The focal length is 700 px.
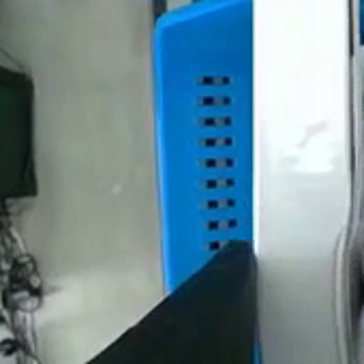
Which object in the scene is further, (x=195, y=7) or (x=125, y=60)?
(x=125, y=60)

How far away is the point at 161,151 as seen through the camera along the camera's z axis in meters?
0.231

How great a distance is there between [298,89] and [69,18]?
7.438ft

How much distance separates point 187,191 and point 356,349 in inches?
5.48

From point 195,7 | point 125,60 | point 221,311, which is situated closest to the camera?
point 221,311

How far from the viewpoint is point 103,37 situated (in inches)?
82.34

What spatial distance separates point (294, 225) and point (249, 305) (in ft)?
0.042

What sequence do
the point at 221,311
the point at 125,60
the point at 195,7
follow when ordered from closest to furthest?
1. the point at 221,311
2. the point at 195,7
3. the point at 125,60

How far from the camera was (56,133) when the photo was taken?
2.393m

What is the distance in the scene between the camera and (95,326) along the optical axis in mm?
2247

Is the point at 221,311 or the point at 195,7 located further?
the point at 195,7

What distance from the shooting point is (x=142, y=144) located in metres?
1.954

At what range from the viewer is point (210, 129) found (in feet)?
0.761

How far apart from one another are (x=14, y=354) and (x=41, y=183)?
0.714 meters

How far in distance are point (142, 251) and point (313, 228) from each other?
75.01 inches

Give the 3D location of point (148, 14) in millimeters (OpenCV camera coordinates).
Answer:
(-87, -456, 1882)

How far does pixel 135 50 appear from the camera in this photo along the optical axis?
77.04 inches

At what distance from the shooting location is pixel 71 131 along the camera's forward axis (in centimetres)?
230.1

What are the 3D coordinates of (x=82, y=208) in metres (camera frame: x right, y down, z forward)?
(-0.312, 0.083, 2.273)

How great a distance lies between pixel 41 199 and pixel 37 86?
40.2cm

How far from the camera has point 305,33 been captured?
9.6 centimetres

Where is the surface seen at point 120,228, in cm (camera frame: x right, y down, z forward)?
(-17.4, 13.4, 208.3)
